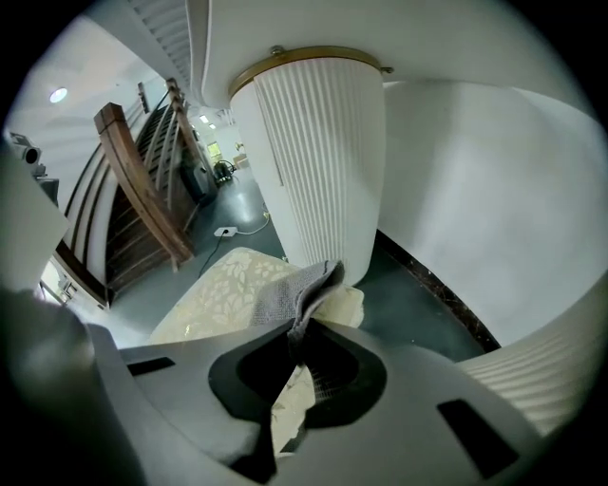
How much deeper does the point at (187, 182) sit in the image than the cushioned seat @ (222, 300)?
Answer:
about 1.434 metres
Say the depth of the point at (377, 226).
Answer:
about 0.682 metres
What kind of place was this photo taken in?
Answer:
Indoors, near a staircase
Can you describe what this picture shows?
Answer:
A gripper holds a grey cloth over a pale patterned cushioned surface, in front of a white ribbed piece with a gold-coloured rim, with a wooden staircase off to the left.
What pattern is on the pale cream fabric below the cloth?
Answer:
It has a leafy, floral pattern.
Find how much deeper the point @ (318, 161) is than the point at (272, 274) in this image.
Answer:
about 0.059 metres
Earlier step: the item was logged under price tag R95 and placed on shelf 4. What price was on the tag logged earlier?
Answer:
R95
